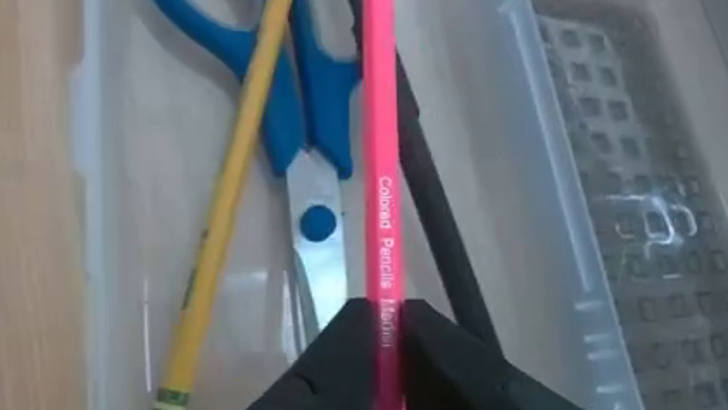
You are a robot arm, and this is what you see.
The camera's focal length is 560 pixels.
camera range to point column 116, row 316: 139 millimetres
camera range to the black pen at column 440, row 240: 168 millimetres
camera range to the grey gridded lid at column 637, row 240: 225 millimetres
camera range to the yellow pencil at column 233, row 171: 148 millimetres
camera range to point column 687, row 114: 262 millimetres
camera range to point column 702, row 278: 232 millimetres
